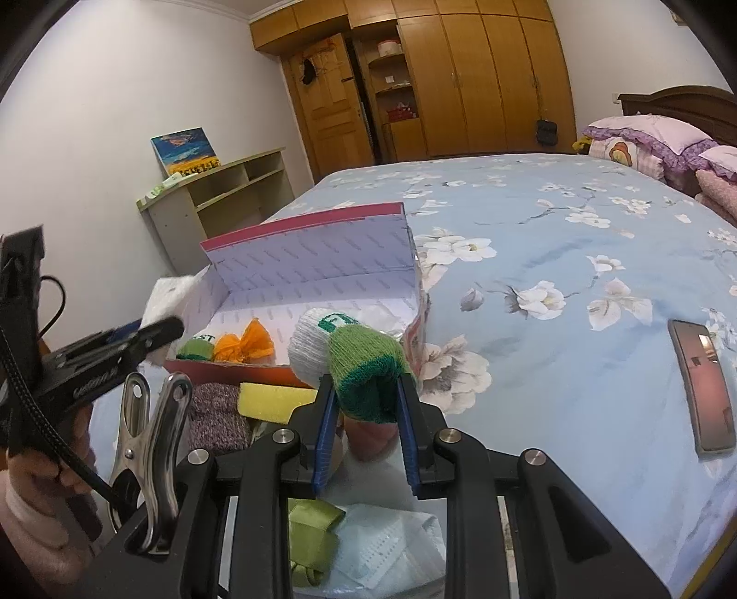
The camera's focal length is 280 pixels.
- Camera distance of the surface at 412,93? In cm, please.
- 233.2 cm
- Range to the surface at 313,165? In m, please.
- 3.150 m
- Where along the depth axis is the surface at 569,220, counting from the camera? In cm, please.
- 40.0 cm
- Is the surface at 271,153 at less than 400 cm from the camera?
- Yes
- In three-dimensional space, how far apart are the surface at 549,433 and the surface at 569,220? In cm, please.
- 42.5 cm
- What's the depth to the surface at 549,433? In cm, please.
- 14.8 cm
